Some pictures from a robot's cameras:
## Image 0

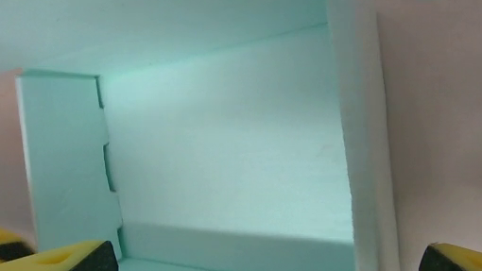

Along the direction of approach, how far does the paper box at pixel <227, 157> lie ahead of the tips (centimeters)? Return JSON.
{"estimate_cm": 6.9}
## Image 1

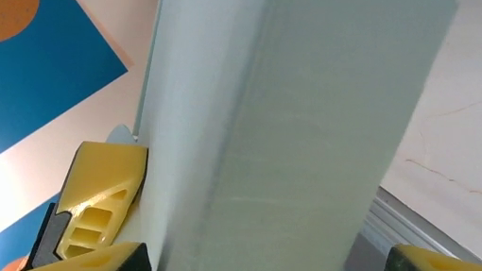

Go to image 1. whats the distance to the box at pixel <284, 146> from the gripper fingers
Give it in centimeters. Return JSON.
{"estimate_cm": 3.7}
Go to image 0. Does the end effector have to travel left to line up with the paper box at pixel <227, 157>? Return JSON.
{"estimate": true}
